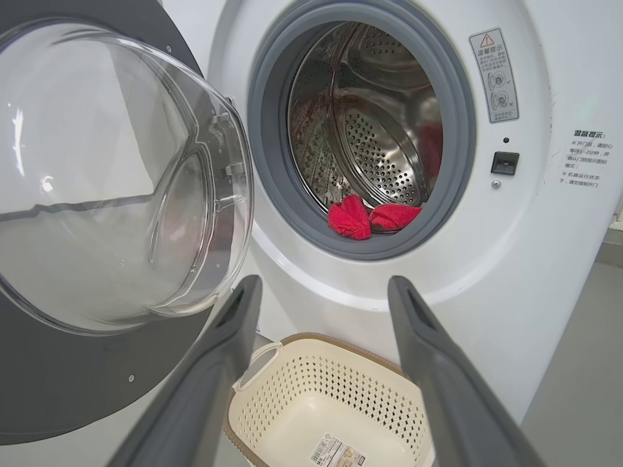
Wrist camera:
I'd like the distance from the camera to the spot at [293, 277].
A) 82.8 cm B) 58.5 cm
Answer: B
Estimate how far from the lens the spot at [555, 71] is.
A) 26.5 cm B) 15.1 cm
Answer: A
Depth estimate for the spot at [304, 210], please.
A) 57.7 cm B) 14.2 cm C) 7.0 cm D) 28.6 cm
Answer: A
Tell me the distance from the viewpoint to the spot at [340, 233].
A) 234.3 cm B) 53.9 cm C) 112.4 cm
Answer: B
Which object has the greater depth, the spot at [368, 115] or the spot at [338, 322]?
A) the spot at [338, 322] B) the spot at [368, 115]
Answer: B
Tell me the distance from the viewpoint to the spot at [361, 161].
A) 85.8 cm B) 142.8 cm
Answer: A
Calculate the distance from the spot at [338, 322] to the spot at [304, 210].
A) 71.3 cm B) 47.4 cm C) 31.6 cm D) 21.0 cm
Answer: D
